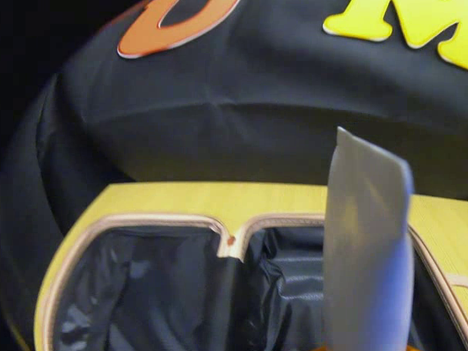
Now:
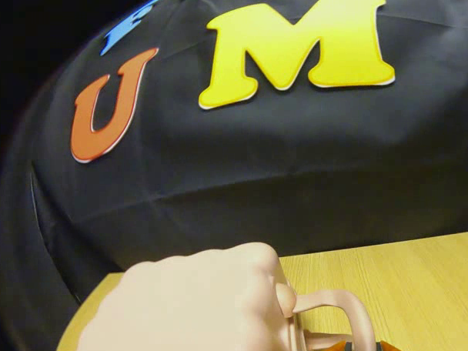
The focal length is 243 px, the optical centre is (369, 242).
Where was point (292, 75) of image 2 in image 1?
[425, 39]
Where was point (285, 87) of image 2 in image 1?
[416, 46]
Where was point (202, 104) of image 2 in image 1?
[327, 27]
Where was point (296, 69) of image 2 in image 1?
[431, 36]
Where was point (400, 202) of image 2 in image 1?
[457, 169]
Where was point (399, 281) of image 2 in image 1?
[448, 233]
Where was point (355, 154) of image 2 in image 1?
[446, 121]
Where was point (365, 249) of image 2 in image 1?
[415, 200]
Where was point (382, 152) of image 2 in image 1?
[465, 127]
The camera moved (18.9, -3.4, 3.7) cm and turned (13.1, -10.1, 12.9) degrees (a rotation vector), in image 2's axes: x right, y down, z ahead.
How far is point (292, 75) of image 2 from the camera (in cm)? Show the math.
Match in image 1: (425, 39)
Lens distortion: too large to triangulate
Depth ≈ 29.0 cm
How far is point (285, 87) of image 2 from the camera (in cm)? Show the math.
Match in image 1: (416, 46)
Lens distortion: too large to triangulate
Depth ≈ 30.0 cm
